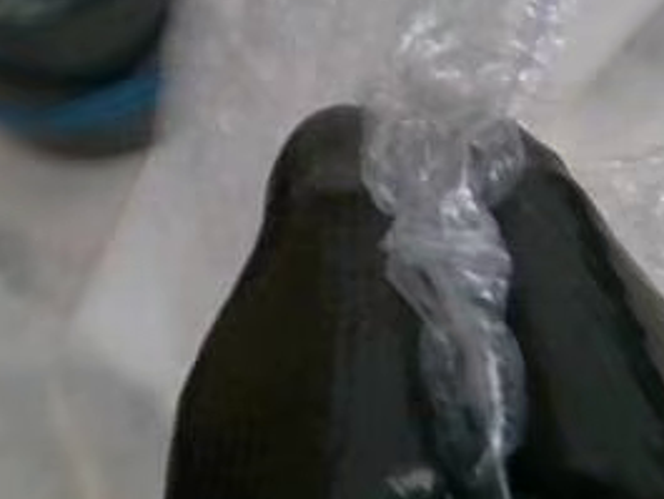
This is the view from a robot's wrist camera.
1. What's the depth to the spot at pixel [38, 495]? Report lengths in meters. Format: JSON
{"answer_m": 0.780}
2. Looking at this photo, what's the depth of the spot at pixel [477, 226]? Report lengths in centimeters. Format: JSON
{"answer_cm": 6.9}
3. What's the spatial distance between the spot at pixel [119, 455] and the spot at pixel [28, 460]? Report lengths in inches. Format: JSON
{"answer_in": 2.7}
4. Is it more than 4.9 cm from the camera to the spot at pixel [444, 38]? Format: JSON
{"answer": true}
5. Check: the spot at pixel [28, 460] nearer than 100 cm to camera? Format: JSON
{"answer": true}
